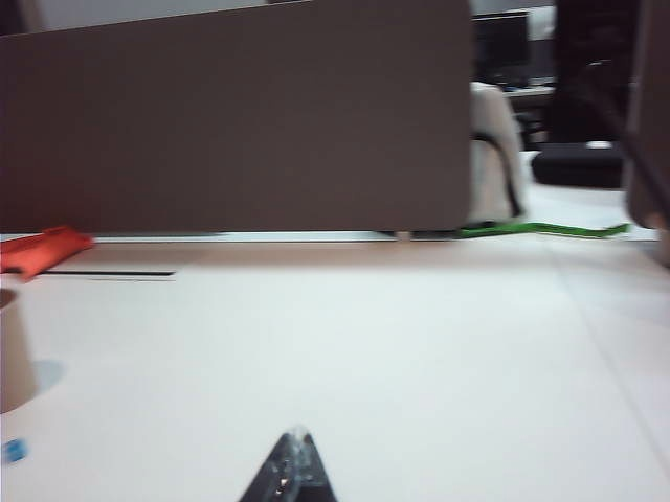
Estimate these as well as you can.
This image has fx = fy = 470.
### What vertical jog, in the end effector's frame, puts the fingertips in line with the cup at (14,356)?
Down by 212 mm.

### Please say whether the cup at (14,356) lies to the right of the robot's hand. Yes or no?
No.

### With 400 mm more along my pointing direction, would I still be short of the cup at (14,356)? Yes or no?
No.

